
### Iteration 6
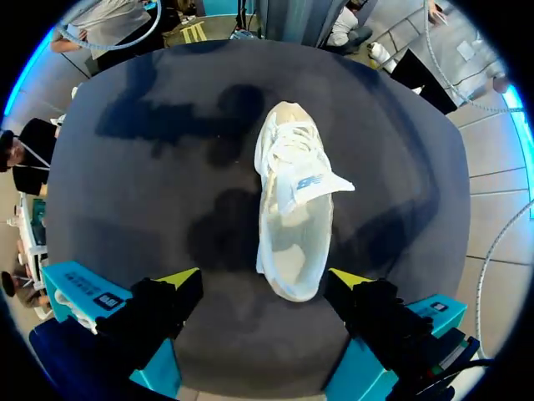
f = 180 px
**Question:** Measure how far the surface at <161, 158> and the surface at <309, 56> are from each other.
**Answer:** ~41.0 centimetres

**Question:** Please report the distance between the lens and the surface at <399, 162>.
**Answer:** ~30.6 centimetres


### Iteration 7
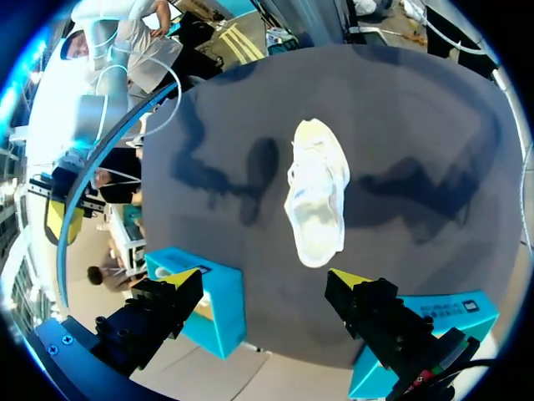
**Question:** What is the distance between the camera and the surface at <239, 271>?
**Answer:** ~48.9 centimetres


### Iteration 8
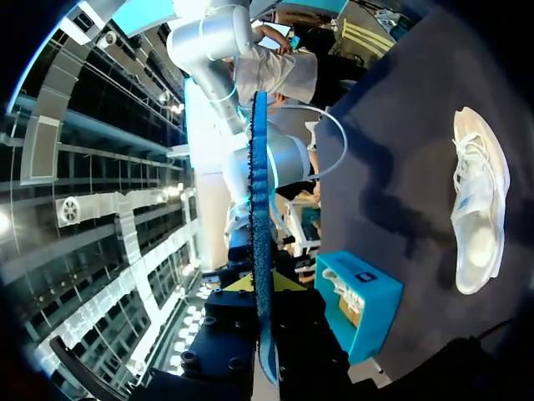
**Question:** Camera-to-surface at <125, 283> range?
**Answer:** ~296.0 centimetres

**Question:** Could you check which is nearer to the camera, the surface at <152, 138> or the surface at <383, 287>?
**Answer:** the surface at <383, 287>

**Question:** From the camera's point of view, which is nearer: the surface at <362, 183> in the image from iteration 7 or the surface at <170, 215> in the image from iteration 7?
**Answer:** the surface at <362, 183> in the image from iteration 7

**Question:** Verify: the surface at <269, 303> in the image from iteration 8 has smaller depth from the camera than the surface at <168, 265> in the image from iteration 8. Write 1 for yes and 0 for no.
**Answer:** 1

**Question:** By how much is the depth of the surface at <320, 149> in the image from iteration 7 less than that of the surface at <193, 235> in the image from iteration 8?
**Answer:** 648.3 centimetres

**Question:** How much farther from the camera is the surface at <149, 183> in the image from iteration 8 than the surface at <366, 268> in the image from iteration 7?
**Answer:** 485.0 centimetres

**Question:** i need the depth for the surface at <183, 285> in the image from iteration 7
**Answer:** ~7.8 centimetres

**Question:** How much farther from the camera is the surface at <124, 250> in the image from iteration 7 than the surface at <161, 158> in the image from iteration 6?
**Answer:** 94.9 centimetres

